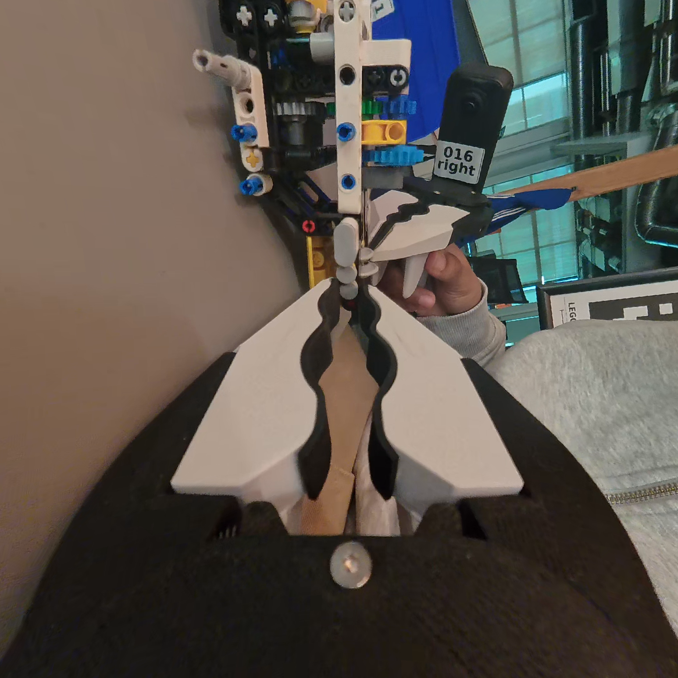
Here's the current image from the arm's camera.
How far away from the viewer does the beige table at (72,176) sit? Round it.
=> about 8 centimetres
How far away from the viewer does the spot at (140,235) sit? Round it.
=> about 9 centimetres
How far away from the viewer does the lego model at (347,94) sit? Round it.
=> about 11 centimetres
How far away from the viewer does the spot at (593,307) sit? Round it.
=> about 67 centimetres
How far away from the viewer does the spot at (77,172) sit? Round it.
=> about 8 centimetres
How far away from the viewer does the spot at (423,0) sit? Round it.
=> about 35 centimetres
